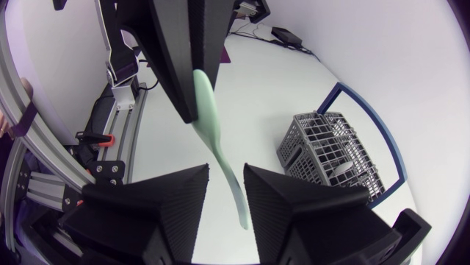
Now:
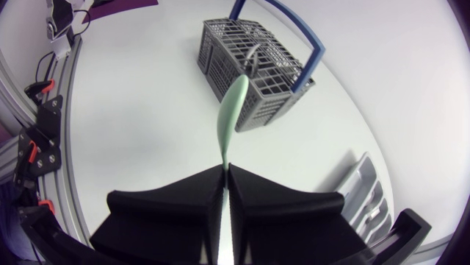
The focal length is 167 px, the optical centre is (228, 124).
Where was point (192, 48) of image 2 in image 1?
[271, 133]
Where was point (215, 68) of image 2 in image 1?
[298, 167]
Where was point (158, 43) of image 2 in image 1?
[236, 118]
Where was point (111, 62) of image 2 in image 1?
[183, 132]
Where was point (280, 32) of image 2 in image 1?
[350, 107]
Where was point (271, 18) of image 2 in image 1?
hidden
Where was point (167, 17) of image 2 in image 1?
[243, 82]
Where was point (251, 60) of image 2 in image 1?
[339, 176]
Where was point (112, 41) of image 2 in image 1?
hidden
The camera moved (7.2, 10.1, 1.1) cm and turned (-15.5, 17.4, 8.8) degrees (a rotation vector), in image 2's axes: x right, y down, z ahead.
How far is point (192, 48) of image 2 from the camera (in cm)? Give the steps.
Same point in image 1: (271, 133)
Lens distortion: too large to triangulate
Depth by eye ≈ 42.0 cm
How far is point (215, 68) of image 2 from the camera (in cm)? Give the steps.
Same point in image 1: (298, 167)
Lens distortion: too large to triangulate
Depth by eye ≈ 31.9 cm
